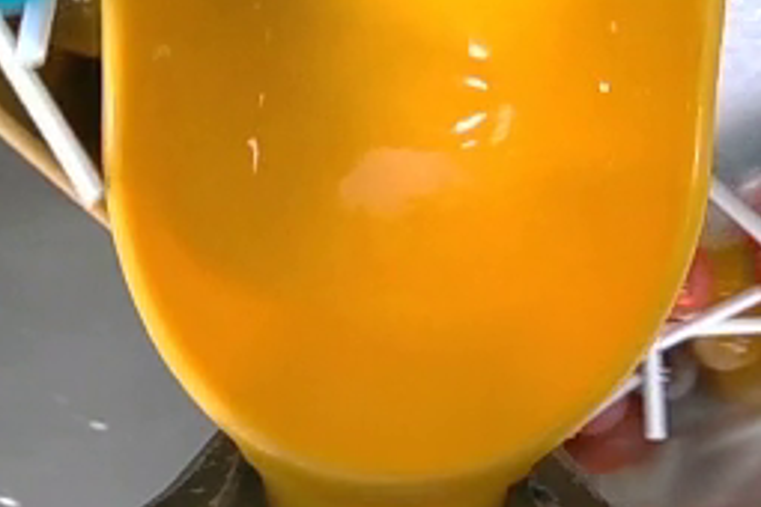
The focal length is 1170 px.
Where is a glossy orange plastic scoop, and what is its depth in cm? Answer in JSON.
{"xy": [410, 162], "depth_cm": 12.8}
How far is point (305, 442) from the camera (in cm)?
11.1
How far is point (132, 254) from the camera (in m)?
0.12
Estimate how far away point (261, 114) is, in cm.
12.6
